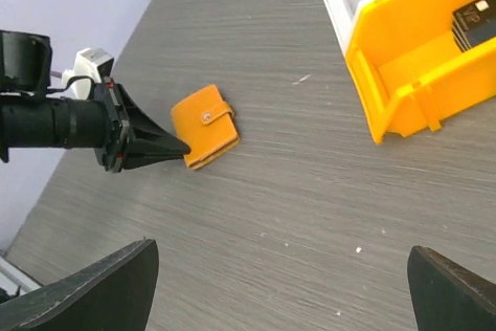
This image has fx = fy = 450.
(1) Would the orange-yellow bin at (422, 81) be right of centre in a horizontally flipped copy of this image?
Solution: No
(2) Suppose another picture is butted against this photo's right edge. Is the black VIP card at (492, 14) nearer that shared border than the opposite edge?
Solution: Yes
